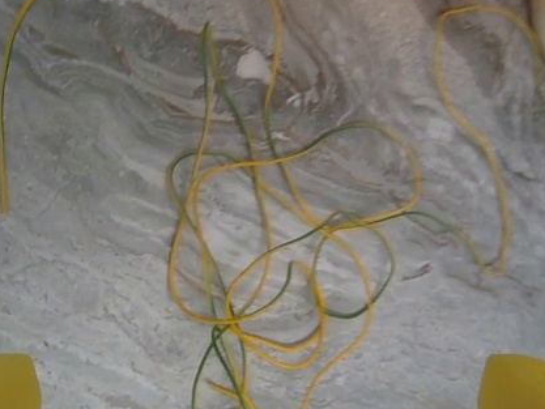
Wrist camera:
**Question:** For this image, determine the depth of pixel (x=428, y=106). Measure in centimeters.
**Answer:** 32.0 cm

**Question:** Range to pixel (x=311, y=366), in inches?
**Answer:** 10.1 in

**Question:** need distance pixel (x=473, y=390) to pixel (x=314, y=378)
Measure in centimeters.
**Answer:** 11.7 cm

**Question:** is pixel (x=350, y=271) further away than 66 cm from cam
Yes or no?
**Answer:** no

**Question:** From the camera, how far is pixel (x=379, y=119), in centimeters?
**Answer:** 29.9 cm

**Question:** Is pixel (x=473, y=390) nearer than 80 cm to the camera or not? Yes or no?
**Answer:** yes

